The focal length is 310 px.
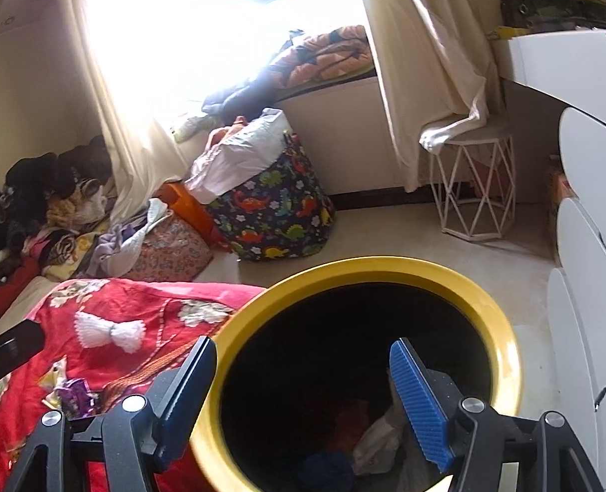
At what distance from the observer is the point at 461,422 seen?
65 mm

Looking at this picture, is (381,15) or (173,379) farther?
(381,15)

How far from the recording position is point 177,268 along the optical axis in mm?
1483

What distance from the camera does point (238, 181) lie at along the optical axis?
1154 millimetres

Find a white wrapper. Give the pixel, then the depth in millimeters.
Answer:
(376,442), 323 millimeters

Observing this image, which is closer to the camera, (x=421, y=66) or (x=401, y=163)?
(x=421, y=66)

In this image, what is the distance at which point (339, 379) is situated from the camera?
1.220 feet

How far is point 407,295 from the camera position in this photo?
0.30 meters

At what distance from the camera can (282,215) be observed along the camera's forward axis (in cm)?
124.8

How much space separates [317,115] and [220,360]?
1.31 metres

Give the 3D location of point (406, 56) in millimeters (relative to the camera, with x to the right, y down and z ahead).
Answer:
(381, -709, 934)

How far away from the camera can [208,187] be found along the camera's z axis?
117.1 cm

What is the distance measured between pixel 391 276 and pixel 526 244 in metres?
0.99

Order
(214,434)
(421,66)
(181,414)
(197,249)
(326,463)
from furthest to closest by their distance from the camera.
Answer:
(197,249)
(421,66)
(326,463)
(214,434)
(181,414)

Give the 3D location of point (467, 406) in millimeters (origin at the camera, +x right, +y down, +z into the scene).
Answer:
(46, 44, 68)

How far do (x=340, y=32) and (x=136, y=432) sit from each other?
57.55 inches

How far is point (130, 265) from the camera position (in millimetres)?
1314

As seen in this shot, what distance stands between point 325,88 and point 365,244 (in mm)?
735
